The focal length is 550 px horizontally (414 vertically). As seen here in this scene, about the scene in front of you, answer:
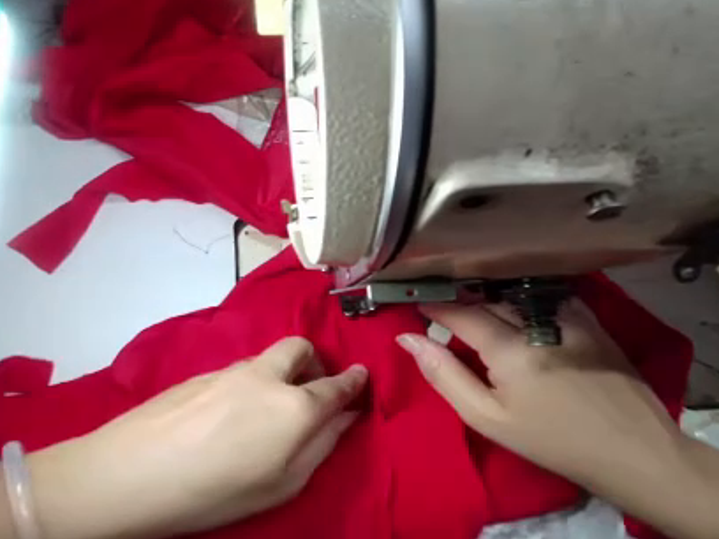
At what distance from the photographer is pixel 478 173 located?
111mm

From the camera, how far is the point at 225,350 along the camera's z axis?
0.949 feet

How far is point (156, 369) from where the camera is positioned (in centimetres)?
27.3

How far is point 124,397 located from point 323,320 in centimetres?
12.1

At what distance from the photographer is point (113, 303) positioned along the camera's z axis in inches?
12.17

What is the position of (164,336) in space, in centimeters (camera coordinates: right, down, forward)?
(-10.8, 4.9, 28.9)

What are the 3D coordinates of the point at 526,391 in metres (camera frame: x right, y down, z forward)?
(0.068, 0.067, 0.236)

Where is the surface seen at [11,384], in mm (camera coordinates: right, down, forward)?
(-180, 79, 259)

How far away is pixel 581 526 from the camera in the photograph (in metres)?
0.267

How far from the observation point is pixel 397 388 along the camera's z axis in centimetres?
28.6

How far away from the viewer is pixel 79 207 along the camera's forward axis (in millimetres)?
347

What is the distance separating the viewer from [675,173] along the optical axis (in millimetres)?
122

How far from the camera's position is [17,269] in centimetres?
31.7
